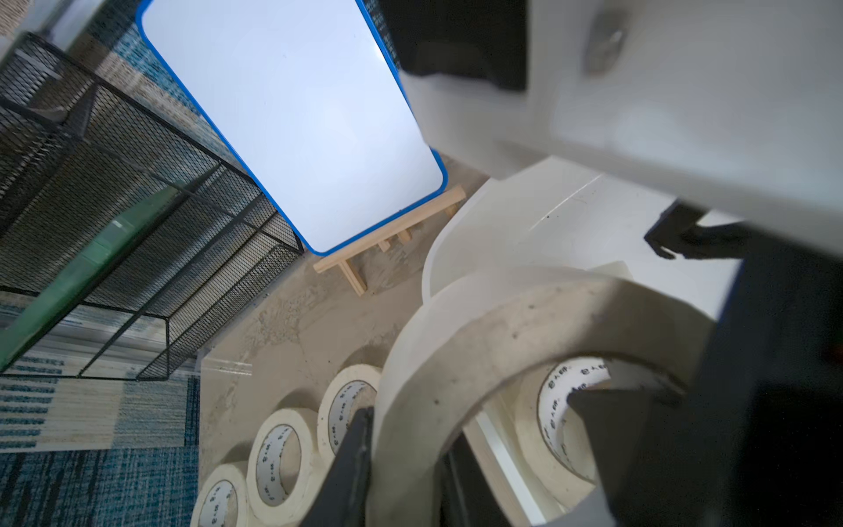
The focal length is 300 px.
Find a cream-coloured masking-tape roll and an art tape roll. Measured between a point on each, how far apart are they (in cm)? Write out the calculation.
Cream-coloured masking-tape roll: at (221, 509), depth ≈ 38.6 cm
Art tape roll: at (352, 388), depth ≈ 36.8 cm
Gap across the image ≈ 23.5 cm
Depth gap = 38.6 - 36.8 = 1.8 cm
Total distance = sqrt(gap across the image^2 + depth gap^2) = sqrt(23.5^2 + 1.8^2) = 23.6 cm
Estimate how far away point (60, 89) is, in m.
0.328
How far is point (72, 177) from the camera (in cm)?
38.2
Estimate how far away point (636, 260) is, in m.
0.284
